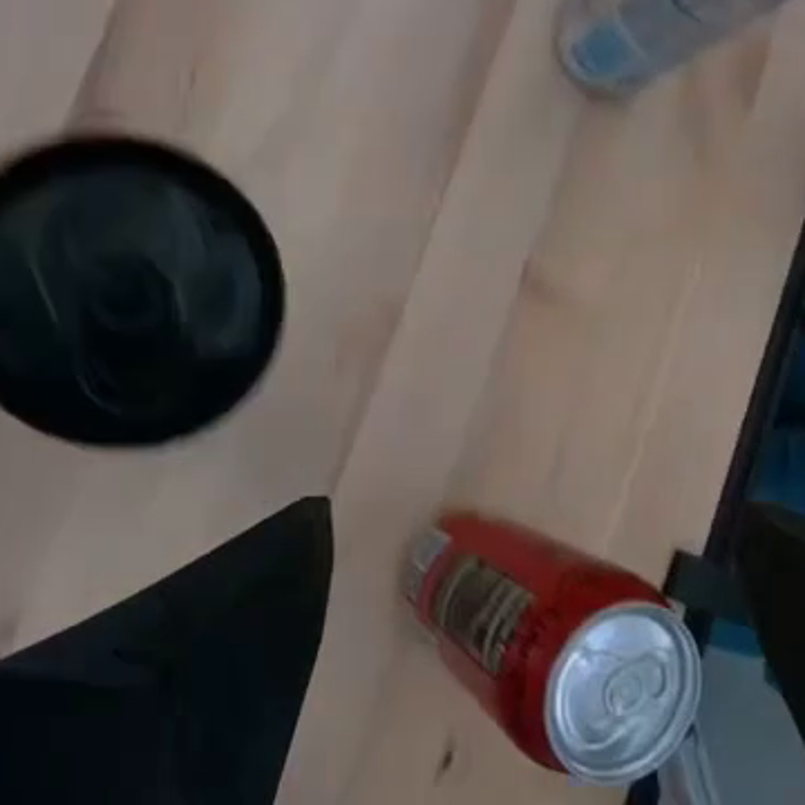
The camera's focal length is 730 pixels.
The camera's distance to the red cola can comes out to 8.1 in.
The width across the red cola can works out to 2.5 in.
